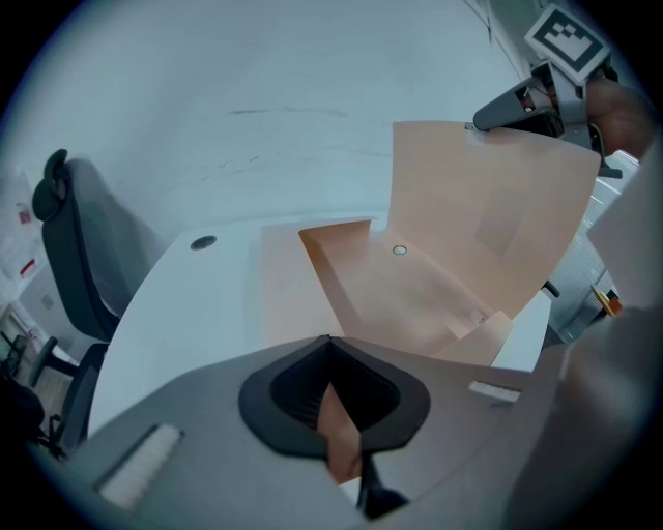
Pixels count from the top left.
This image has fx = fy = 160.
Does this frame include the small round snap? (Y/N)
Y
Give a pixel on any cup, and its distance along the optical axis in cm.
I can't find the cup in this picture.
